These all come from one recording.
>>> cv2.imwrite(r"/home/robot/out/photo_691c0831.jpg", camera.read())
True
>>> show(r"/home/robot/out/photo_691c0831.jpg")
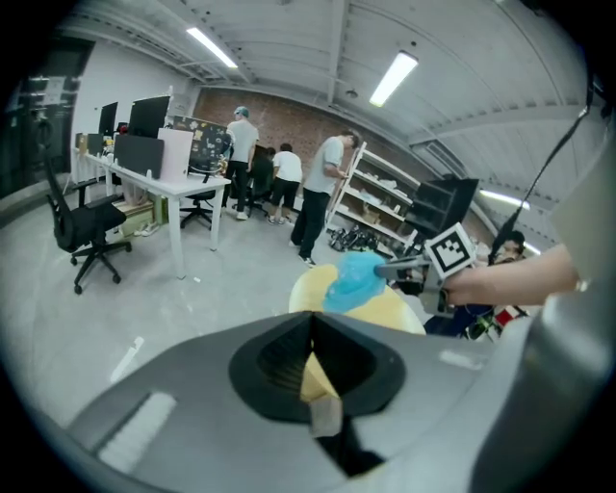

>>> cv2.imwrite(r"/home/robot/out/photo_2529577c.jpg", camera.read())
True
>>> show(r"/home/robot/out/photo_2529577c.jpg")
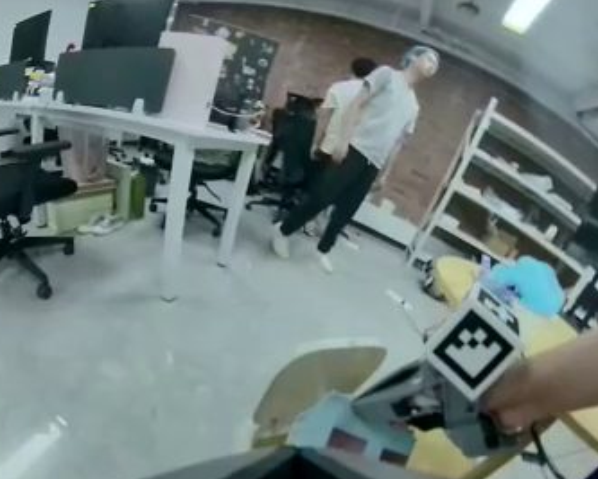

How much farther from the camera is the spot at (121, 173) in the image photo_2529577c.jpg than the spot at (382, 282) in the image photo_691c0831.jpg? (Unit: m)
1.35 metres
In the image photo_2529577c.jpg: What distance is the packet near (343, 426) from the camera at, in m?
roughly 0.27 metres
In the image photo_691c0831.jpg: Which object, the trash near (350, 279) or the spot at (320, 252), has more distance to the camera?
the spot at (320, 252)
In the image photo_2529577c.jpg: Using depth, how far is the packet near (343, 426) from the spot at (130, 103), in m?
roughly 1.24 metres
